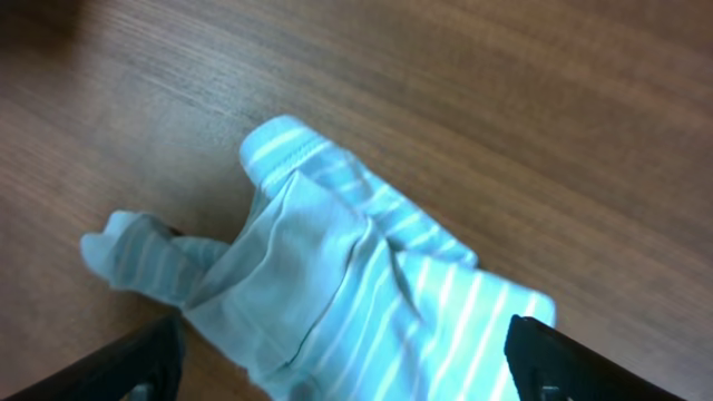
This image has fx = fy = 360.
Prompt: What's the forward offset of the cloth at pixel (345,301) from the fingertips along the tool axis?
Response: 34 millimetres.

